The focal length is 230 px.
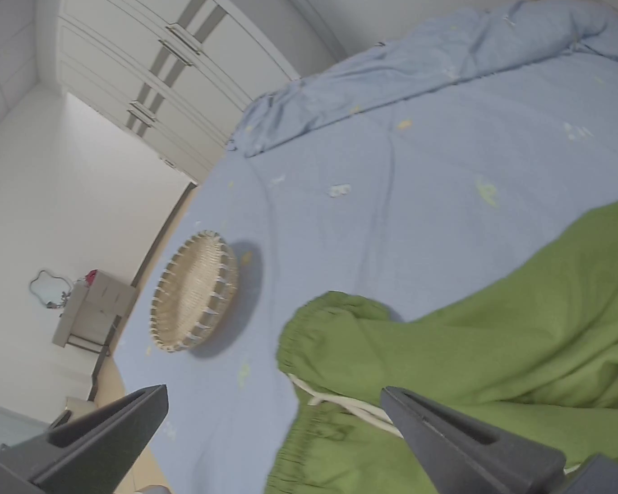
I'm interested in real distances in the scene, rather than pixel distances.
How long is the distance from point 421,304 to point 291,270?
0.22m

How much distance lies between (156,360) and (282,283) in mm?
468

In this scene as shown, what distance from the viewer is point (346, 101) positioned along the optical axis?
0.58 metres

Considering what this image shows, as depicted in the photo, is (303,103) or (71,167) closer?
(303,103)

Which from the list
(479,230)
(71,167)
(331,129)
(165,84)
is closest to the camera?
(479,230)

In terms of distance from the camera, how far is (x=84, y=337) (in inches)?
74.24

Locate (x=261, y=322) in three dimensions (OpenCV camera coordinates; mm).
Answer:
(-80, 128, 379)

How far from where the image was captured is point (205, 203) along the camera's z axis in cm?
93.5

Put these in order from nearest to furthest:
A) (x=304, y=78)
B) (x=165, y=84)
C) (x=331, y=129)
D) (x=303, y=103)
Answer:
(x=331, y=129) → (x=303, y=103) → (x=304, y=78) → (x=165, y=84)

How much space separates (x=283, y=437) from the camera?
0.794ft

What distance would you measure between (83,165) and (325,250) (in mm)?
3361

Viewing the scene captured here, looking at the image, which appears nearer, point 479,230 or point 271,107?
point 479,230

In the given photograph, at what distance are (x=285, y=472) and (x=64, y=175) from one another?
3523 millimetres

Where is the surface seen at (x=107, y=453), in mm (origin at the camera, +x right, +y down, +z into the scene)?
(-54, 56, 33)

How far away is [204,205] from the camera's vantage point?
3.053 ft

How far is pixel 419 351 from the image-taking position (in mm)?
165

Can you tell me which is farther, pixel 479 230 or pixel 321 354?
pixel 479 230

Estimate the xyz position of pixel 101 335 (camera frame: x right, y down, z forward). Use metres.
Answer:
(-2.563, 1.046, 2.053)

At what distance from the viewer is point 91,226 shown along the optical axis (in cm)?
215.9

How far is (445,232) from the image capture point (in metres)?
0.28

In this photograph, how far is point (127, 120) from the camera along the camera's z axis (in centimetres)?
150.8

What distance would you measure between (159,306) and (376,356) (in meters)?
0.54

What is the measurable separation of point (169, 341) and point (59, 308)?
9.845 feet
